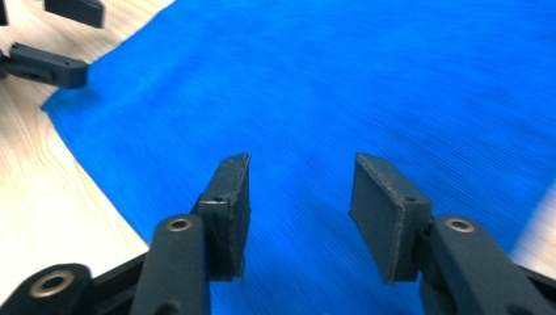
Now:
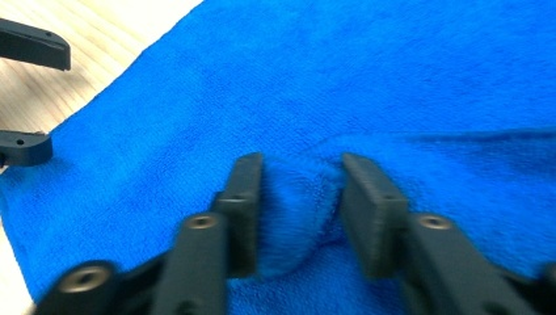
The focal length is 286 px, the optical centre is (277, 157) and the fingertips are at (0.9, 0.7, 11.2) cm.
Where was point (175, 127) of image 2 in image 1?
[185, 59]
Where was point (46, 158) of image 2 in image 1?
[83, 84]
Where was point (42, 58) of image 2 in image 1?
[83, 16]
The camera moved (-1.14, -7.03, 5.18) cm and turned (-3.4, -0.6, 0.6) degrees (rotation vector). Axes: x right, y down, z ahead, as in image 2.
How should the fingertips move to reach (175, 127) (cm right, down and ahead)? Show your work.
In image 1: (185, 59)
Lens distortion: small
Corrected for the turn = (185, 59) rotated by (3.4, 0.6, -0.6) degrees = (185, 41)
Shift in y = 41 - 127 = -86 px
Pixels from centre = 41 - 157 = -116 px
Depth = (focal length * move down - pixels from centre * move ahead) / shift = (286 * (-7.03) - (-116) * 5.18) / (-86) = (-2010.58 - (-600.88)) / (-86) = -1409.7 / (-86) = 16.4 cm
Right of the camera = (x - centre x) * depth / focal length = (175 - 277) * 16.4 / 286 = -5.8 cm
Down from the camera = (y - centre y) * depth / focal length = (127 - 157) * 16.4 / 286 = -1.7 cm
From the fingertips = (right, down, depth) - fingertips = (-5.8, -1.7, 16.4) - (0.9, 0.7, 11.2) = (-6.7, -2.4, 5.2) cm
Would the fingertips close on that exact spot? no
